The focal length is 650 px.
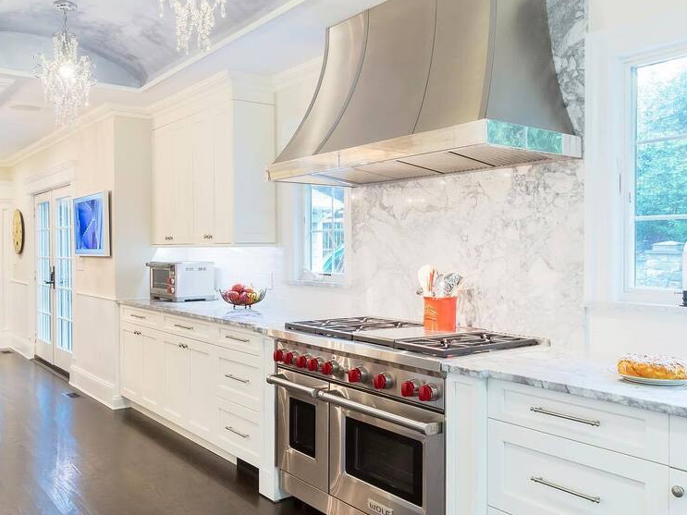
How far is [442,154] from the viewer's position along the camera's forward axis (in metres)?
2.76

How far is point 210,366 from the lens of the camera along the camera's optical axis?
4.04 metres

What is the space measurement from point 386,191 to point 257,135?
1.33m

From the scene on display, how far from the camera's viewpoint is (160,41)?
14.8ft

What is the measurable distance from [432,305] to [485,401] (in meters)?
0.83

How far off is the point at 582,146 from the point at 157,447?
3.25 metres

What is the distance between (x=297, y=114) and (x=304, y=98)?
0.45ft

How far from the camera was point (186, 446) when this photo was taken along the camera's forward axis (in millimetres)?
4349

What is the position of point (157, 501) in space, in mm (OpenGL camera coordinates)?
(-968, -1271, -3374)

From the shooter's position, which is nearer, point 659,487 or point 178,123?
point 659,487

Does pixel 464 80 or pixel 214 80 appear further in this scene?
pixel 214 80

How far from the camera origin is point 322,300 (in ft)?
13.7

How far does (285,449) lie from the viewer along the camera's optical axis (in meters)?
3.32

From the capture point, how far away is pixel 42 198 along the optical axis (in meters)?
7.54

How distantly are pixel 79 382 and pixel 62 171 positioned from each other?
2.14 meters

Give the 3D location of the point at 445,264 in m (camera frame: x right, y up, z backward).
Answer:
(0.51, -0.04, -3.30)

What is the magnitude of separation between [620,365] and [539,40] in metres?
1.42

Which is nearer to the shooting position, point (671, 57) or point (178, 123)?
point (671, 57)

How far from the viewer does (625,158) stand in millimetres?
2599

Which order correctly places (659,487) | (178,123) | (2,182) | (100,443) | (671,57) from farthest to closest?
(2,182), (178,123), (100,443), (671,57), (659,487)

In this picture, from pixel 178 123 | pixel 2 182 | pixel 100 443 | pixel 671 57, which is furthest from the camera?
pixel 2 182

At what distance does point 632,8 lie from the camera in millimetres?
2528

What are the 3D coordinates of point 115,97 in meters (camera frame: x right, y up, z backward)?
(-1.82, 1.27, -5.16)
